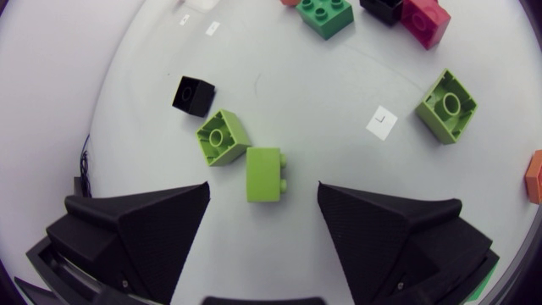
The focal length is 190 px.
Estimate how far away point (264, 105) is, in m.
0.147
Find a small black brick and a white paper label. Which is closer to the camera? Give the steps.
Small black brick: at (193, 95), depth ≈ 16.1 cm
White paper label: at (383, 120), depth ≈ 10.5 cm
Depths: 10.5 < 16.1
Answer: white paper label
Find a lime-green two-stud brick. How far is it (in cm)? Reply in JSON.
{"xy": [264, 173], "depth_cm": 10.7}
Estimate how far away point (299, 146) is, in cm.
13.1
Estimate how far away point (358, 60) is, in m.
0.116
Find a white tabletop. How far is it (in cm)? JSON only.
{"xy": [339, 77], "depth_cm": 12.2}
